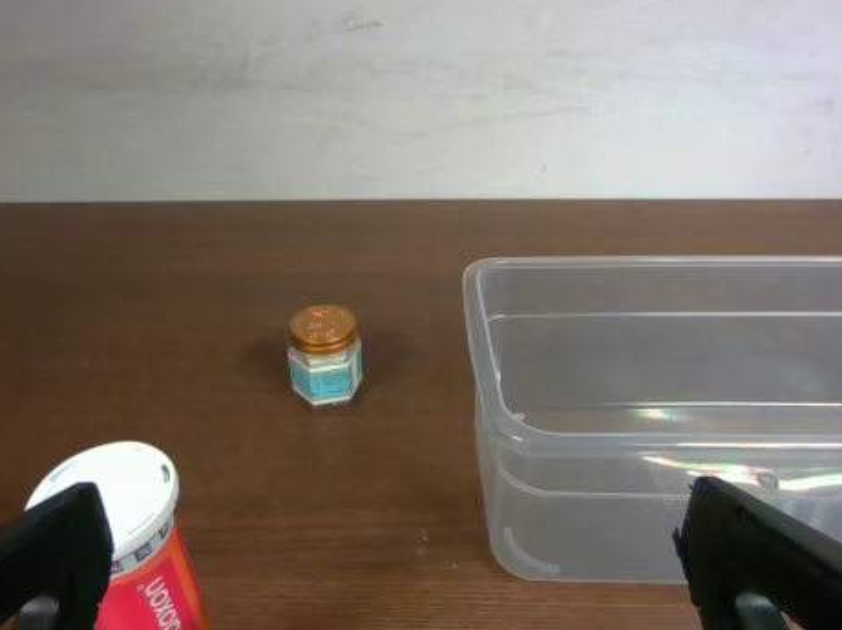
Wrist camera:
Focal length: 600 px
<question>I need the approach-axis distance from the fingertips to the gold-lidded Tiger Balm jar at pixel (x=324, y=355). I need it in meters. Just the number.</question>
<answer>0.22</answer>
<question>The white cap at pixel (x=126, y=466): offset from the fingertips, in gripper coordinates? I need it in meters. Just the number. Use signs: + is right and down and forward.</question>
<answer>-0.08, 0.04, 0.06</answer>
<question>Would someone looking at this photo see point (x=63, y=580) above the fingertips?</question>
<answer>No.</answer>
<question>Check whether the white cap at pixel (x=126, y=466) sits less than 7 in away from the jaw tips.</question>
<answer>Yes.</answer>
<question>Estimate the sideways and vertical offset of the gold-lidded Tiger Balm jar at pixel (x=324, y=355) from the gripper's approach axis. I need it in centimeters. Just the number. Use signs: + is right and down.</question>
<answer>-4, 10</answer>
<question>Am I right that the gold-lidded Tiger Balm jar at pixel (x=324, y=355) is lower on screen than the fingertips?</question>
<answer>No.</answer>
